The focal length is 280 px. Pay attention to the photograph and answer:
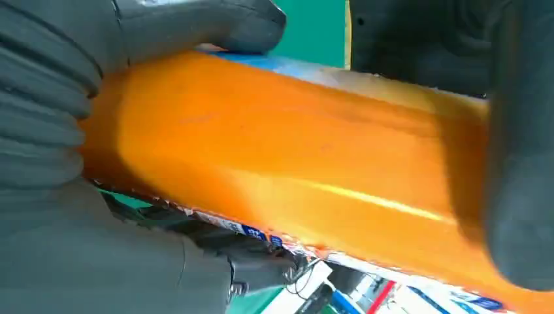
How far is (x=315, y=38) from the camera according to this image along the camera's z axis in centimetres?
29.9

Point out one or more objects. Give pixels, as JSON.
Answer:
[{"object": "bottle", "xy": [294, 171]}]

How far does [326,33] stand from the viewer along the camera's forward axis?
0.305 metres

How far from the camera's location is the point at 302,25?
0.915 ft
